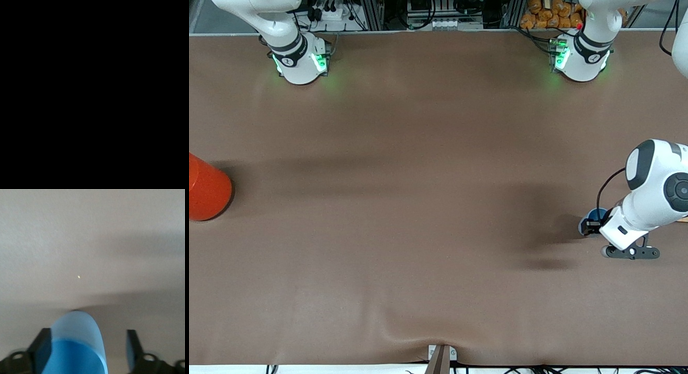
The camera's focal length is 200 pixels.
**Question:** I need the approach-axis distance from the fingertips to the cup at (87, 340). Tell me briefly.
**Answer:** Still 2.4 centimeters.

